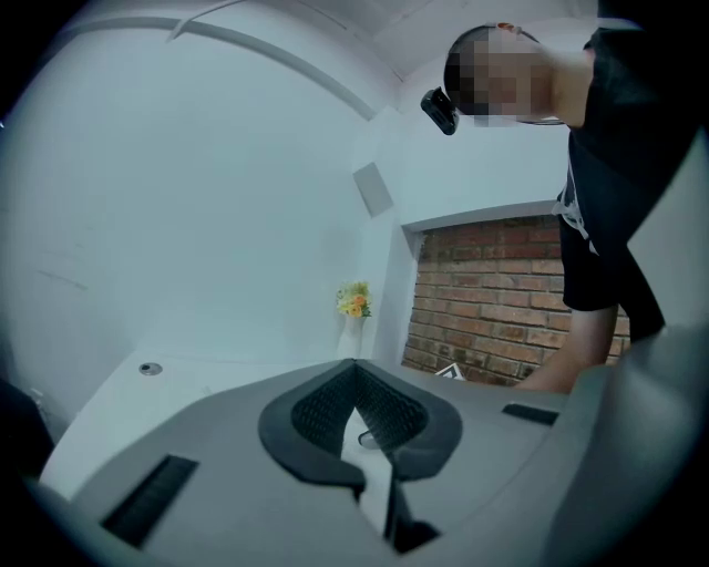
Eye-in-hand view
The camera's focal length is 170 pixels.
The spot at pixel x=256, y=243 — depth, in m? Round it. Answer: 0.49 metres.
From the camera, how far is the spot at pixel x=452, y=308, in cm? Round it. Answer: 59 centimetres.
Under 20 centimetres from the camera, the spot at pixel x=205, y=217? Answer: No.
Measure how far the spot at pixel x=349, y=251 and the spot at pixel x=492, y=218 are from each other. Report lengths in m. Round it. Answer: 0.57 metres.
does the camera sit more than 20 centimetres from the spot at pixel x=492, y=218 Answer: Yes.
